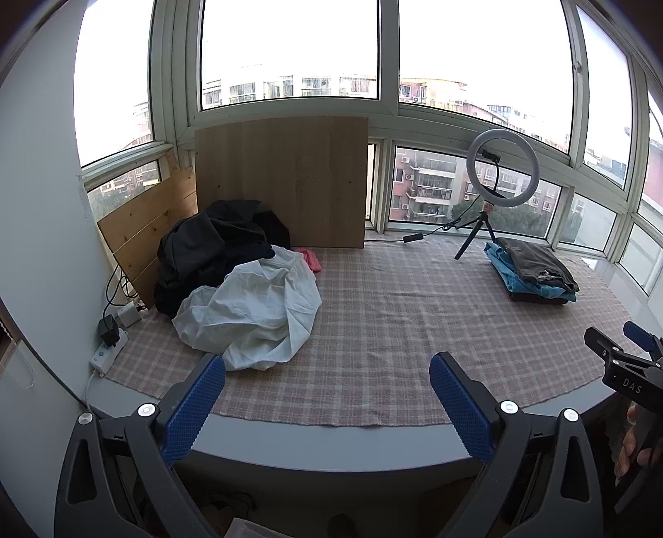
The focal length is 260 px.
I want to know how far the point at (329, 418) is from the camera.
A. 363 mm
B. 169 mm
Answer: A.
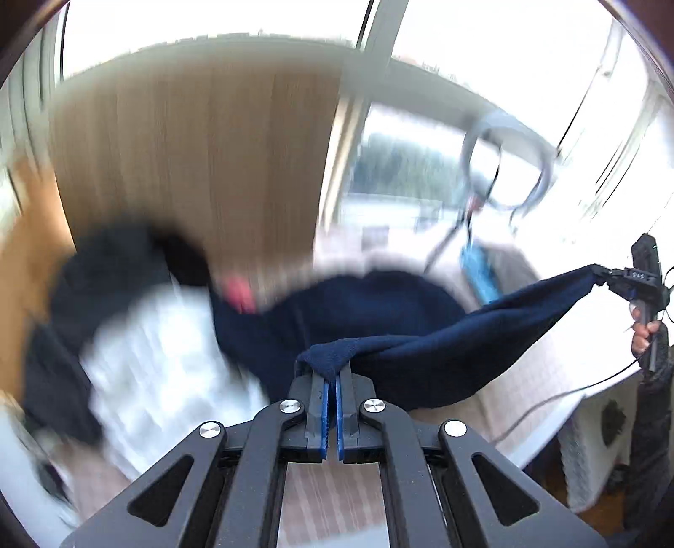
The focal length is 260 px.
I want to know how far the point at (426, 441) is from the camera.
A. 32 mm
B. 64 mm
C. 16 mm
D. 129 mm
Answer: B.
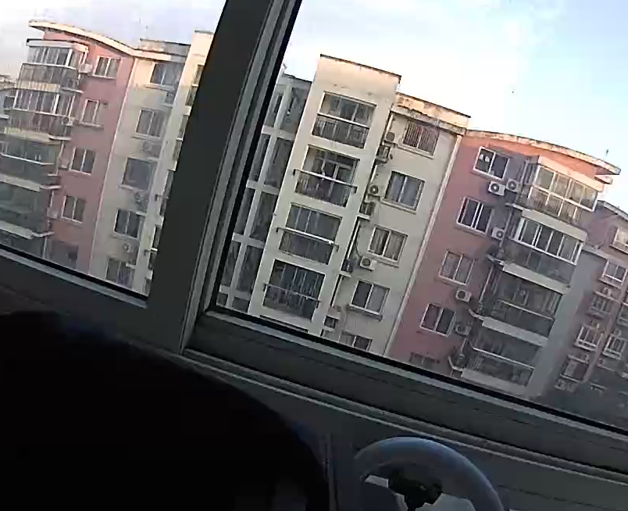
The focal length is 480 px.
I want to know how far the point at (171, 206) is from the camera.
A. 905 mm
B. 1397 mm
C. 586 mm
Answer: C.
